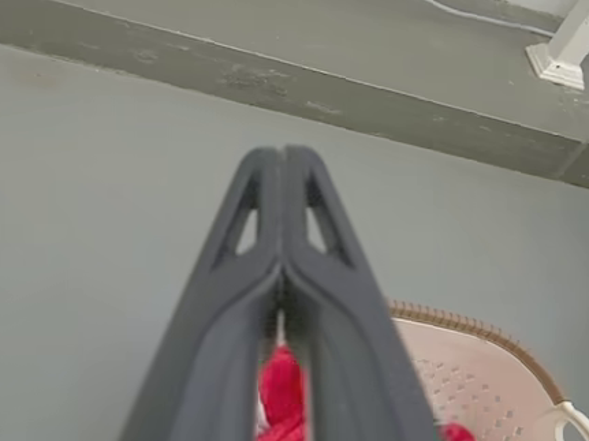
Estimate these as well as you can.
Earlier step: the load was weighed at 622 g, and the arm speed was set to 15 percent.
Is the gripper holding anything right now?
The gripper's fingers look closed together, and nothing can be seen held at their tips.
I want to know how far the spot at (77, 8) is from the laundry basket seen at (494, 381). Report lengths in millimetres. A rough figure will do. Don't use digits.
five hundred fifty-five millimetres
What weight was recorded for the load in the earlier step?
The load was recorded at 622 g.
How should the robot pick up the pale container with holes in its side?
Grip it gently by the rim or handle and keep it level so nothing inside falls out.
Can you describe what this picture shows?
A grey two-fingered gripper points over a plain grey surface, with a pale perforated basket and some bright red material near the bottom and a raised grey ledge along the top.
